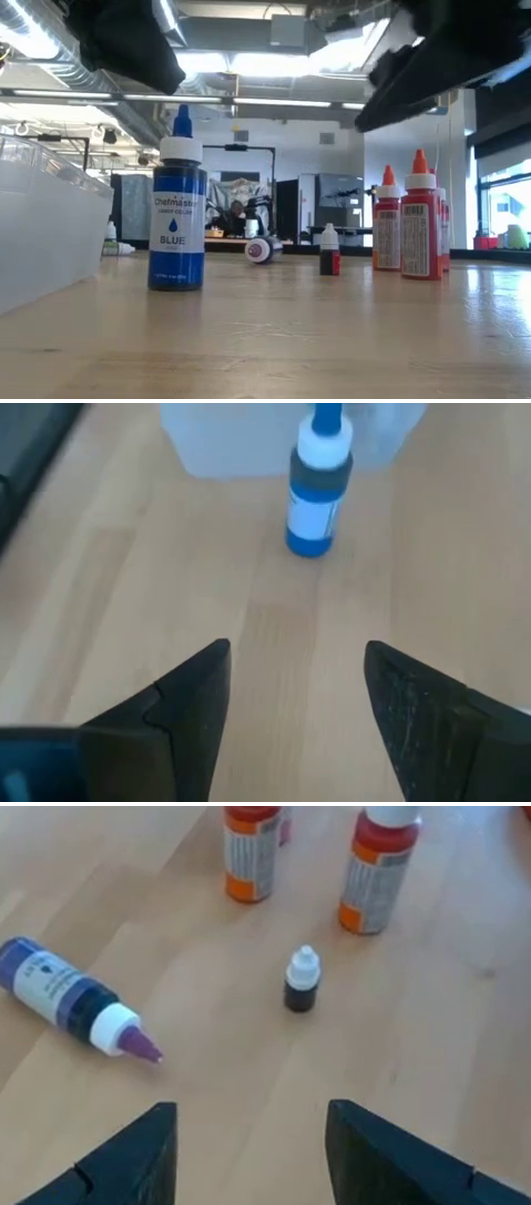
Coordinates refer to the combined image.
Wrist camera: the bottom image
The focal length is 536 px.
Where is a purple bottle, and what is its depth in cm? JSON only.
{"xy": [68, 1003], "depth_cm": 30.0}
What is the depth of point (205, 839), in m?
0.414
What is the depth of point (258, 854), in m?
0.337
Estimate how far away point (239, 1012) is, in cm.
32.7
